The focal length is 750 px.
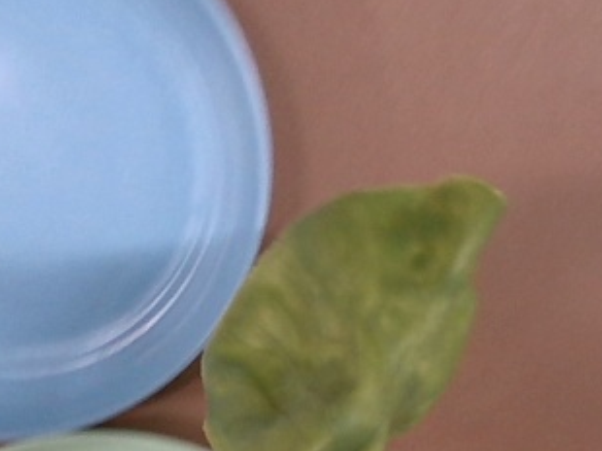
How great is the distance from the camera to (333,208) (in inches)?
5.78

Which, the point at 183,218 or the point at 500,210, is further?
the point at 183,218

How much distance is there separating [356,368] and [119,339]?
168 mm

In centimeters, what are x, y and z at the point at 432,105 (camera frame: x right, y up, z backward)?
(5.0, 4.5, -28.7)

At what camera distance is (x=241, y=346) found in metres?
0.143

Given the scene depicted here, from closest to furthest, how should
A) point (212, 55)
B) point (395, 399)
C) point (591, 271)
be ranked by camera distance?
point (395, 399) < point (212, 55) < point (591, 271)

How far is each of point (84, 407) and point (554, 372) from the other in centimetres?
18.6

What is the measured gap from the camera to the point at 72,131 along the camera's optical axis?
279mm

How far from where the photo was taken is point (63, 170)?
11.04 inches

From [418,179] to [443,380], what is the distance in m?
0.148

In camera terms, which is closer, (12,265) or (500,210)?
(500,210)

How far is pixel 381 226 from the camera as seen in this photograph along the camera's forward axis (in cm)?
14.5

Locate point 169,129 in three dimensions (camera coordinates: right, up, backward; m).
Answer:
(-0.048, 0.035, -0.278)

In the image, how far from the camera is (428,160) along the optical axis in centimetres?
28.9

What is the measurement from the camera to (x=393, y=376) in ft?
0.466

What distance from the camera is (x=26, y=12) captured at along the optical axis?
0.895 ft

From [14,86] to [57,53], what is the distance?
20 millimetres

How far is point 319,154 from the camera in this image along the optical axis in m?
0.287

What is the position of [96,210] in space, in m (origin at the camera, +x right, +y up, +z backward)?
(-0.076, 0.005, -0.282)

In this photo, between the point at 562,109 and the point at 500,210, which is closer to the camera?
the point at 500,210

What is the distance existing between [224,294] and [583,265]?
144 mm

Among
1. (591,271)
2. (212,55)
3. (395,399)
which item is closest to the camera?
(395,399)

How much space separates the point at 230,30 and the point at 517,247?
0.138 m
